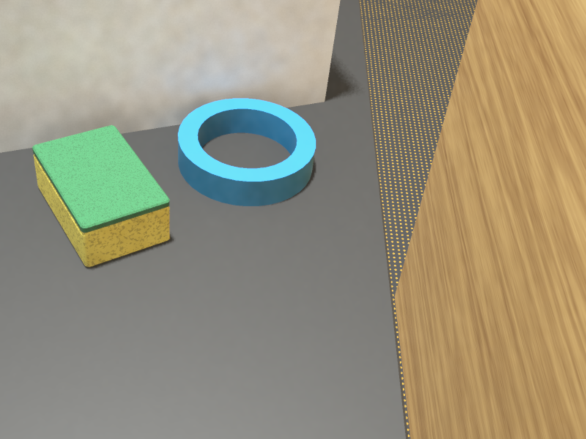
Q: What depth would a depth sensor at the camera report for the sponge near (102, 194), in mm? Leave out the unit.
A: 523
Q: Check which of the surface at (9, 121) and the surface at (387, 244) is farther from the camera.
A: surface at (387, 244)
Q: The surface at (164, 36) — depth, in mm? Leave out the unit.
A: 592
